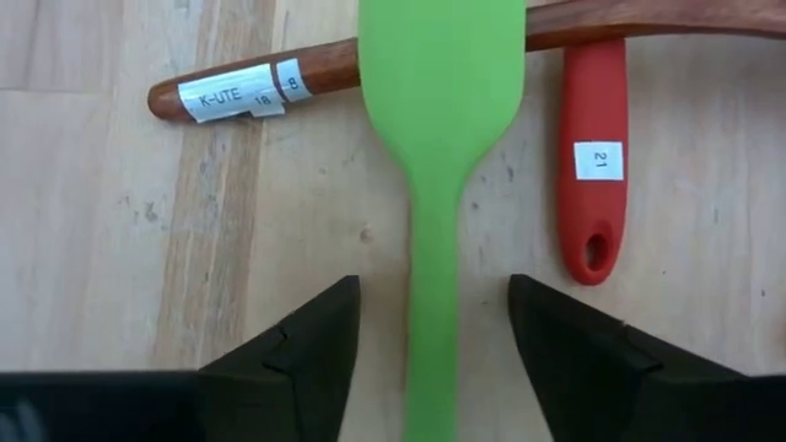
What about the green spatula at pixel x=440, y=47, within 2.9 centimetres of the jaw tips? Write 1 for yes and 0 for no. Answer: 0
